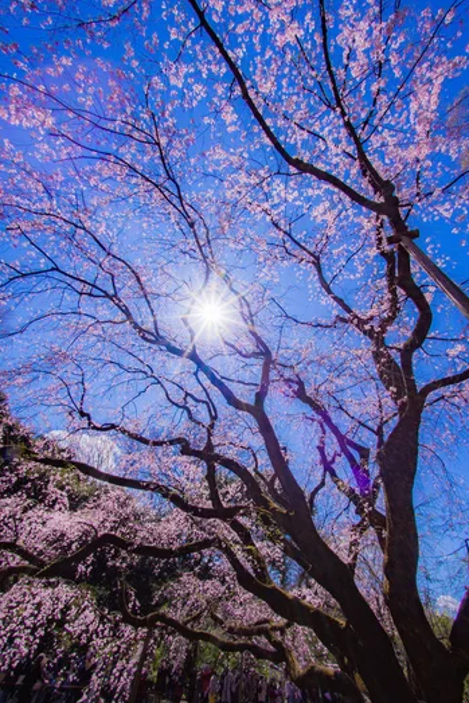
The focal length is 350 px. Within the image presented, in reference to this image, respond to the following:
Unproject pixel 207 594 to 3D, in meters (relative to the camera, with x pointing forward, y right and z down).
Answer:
(12.42, -0.96, 8.95)

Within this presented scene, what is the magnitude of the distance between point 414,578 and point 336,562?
94 centimetres

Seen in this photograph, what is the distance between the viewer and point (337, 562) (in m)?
4.49

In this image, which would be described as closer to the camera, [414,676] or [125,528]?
[414,676]

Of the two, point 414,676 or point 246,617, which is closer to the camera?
point 414,676

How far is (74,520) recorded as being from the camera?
333 inches

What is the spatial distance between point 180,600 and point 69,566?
10333 mm

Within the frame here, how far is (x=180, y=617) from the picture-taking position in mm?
12722

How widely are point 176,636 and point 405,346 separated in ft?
45.5

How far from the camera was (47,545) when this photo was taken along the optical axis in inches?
400

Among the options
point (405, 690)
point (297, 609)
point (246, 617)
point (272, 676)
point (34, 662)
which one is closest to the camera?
point (405, 690)

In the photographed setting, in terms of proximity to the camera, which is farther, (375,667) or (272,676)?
(272,676)

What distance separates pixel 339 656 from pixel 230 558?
2258 mm

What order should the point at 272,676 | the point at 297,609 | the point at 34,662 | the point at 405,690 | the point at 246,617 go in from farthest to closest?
the point at 272,676
the point at 246,617
the point at 34,662
the point at 297,609
the point at 405,690

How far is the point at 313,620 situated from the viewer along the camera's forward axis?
15.6ft

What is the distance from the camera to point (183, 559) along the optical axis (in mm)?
17307

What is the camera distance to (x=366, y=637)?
403cm

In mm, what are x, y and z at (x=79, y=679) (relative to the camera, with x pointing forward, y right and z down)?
(10502, -4734, 10134)

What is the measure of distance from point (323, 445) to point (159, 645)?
11192mm

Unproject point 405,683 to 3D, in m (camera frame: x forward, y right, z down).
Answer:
(3.76, 1.96, 3.82)

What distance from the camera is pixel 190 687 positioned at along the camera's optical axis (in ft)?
48.5

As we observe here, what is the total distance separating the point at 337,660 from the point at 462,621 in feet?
7.96

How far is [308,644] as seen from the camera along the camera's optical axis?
42.1 feet
